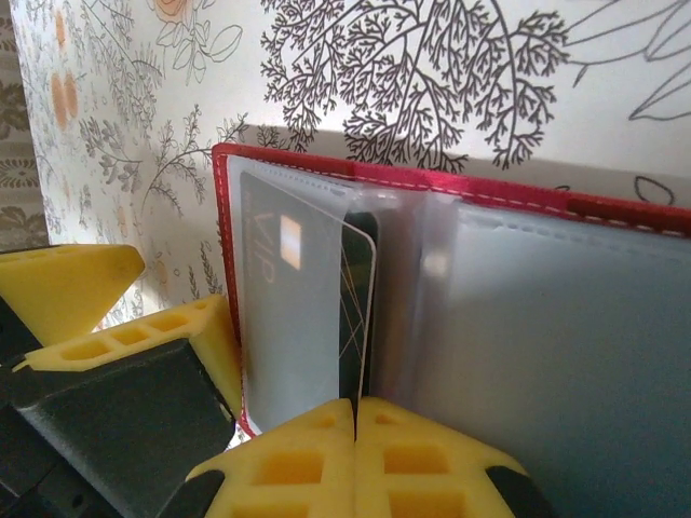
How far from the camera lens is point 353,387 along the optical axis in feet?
0.321

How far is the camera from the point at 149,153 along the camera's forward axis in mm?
189

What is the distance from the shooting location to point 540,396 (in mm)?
69

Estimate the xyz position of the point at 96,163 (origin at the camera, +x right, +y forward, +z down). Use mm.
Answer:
(-155, 256, -58)

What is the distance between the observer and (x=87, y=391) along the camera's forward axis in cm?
9.4

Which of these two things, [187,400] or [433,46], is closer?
[433,46]

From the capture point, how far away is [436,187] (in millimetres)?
79

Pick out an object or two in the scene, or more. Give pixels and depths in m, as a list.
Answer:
- dark credit card (358, 308): 0.093 m

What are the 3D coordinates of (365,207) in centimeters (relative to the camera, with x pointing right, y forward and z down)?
(0.4, 9.1, -1.1)

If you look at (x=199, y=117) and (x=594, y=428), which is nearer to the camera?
(x=594, y=428)

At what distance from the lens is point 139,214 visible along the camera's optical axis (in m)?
0.212

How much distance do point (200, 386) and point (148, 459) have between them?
0.069ft

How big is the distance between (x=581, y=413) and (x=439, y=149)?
0.167 ft

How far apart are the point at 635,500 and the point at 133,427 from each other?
0.343ft

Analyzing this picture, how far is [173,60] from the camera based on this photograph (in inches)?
6.09

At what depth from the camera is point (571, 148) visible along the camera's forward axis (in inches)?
2.47

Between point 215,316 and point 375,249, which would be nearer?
point 375,249

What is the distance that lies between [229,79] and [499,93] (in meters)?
0.090
